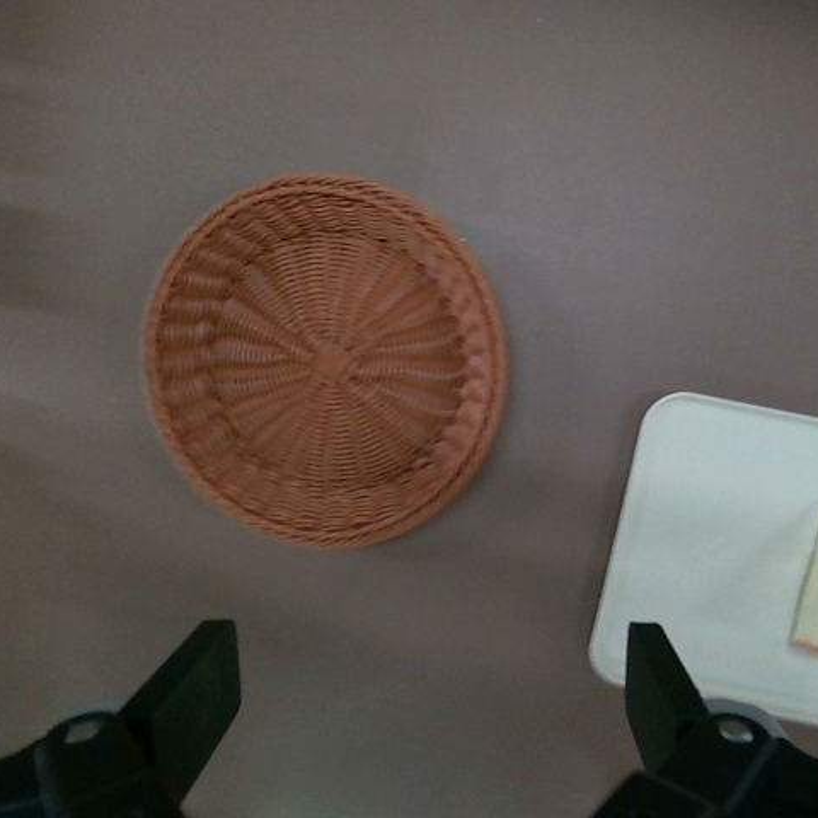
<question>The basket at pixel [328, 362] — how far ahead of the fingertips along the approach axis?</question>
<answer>40.4 centimetres ahead.</answer>
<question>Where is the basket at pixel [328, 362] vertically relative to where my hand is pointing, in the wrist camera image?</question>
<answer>That's 3.3 centimetres up, gripper frame.</answer>
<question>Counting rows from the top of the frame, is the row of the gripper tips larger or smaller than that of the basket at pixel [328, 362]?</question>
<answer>The row number is larger for the gripper tips.</answer>
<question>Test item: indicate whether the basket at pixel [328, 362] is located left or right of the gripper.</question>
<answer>Confirmed: left.</answer>
